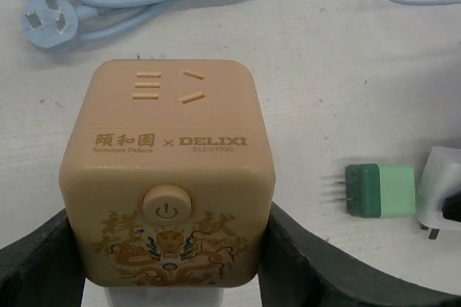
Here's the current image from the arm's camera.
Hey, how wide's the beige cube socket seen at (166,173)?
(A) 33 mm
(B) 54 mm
B
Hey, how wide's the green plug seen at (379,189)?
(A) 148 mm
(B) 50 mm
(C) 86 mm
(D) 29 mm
B
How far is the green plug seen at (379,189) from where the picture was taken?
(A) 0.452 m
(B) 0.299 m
B
